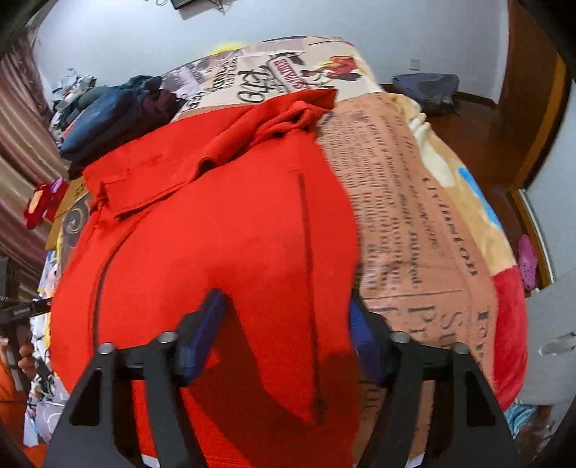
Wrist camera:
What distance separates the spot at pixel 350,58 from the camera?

That's 464 millimeters.

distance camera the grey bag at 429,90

852 millimeters from the camera.

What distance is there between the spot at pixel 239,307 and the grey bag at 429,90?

They're about 1454 millimeters apart.

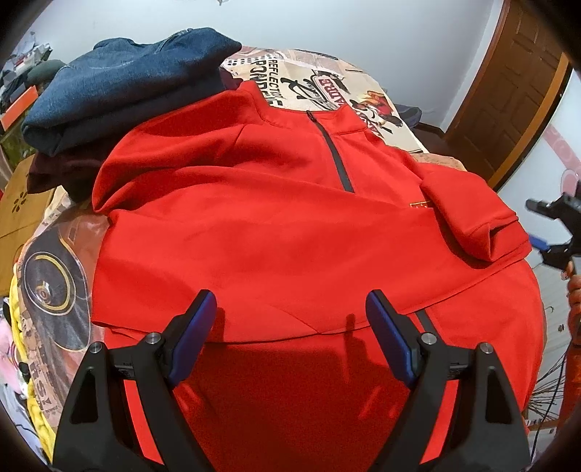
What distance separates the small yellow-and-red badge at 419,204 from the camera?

That's 249 millimeters.

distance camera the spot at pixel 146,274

145 millimeters from the camera.

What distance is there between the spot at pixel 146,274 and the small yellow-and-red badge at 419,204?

They're about 302 millimeters apart.

